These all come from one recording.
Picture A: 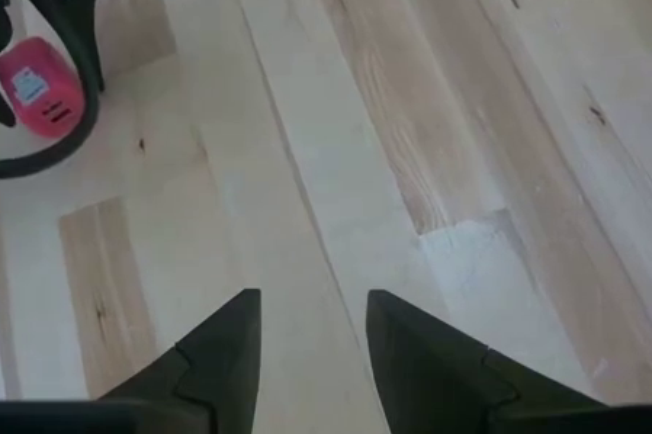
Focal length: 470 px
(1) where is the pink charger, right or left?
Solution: Left.
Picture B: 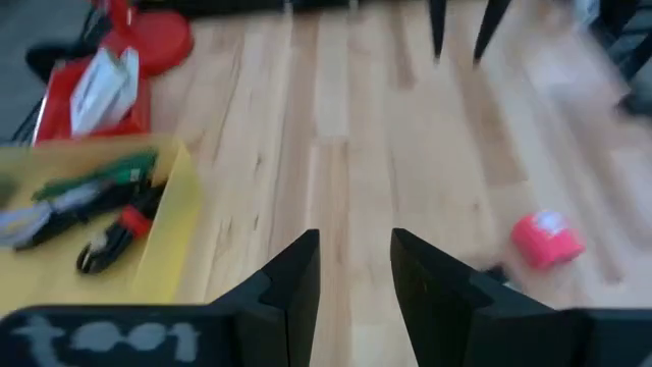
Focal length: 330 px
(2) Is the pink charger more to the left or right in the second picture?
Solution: Right.
